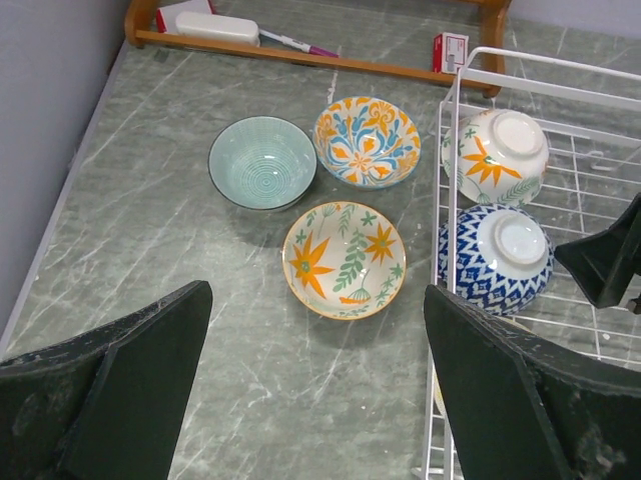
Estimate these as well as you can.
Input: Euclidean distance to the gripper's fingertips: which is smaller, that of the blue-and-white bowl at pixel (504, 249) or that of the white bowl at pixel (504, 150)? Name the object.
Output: the blue-and-white bowl
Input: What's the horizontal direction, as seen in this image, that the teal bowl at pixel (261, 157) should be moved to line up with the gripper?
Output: right
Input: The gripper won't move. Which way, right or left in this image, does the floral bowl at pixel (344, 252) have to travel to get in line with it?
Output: left
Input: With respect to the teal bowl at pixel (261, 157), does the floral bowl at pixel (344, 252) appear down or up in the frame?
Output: down
